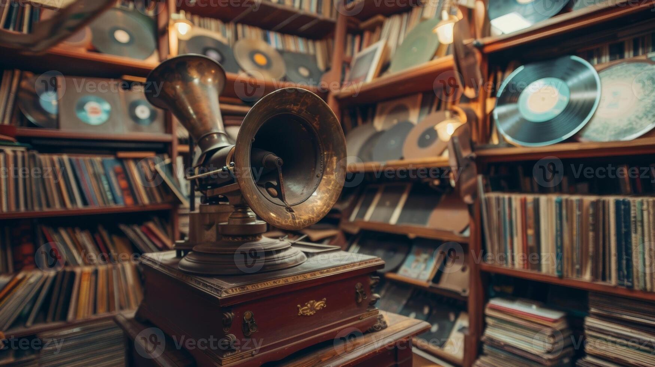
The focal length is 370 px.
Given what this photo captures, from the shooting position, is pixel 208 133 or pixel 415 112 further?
pixel 415 112

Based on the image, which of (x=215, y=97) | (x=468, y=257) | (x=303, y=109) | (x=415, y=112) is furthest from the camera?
(x=415, y=112)

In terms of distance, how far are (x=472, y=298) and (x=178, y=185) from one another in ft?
5.46

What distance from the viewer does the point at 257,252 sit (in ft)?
3.38

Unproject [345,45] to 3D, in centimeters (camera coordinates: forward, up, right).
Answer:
(277, 105, 14)

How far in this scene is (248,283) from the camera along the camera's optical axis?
889 millimetres

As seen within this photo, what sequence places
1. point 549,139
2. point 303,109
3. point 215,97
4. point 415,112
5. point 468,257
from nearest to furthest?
point 303,109
point 215,97
point 549,139
point 468,257
point 415,112

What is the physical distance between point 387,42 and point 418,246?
1.37 m

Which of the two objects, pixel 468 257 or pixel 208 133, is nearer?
pixel 208 133

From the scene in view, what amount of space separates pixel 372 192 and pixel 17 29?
7.02 feet

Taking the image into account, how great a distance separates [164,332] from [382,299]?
1454 millimetres

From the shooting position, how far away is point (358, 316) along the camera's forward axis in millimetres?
1137

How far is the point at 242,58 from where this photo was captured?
2461mm

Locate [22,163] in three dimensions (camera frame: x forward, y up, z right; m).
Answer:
(1.72, 0.09, -1.44)

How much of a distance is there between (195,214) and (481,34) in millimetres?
1490

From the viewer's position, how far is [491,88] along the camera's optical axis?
1803mm

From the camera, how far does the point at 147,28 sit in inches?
84.0

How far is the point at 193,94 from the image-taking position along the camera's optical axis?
1212mm

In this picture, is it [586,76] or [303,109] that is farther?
[586,76]

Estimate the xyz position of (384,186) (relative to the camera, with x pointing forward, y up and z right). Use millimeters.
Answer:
(2477, -19, 384)

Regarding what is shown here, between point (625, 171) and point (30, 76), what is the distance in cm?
281

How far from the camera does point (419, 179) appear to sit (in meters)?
2.30

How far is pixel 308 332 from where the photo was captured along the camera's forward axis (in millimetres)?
1005
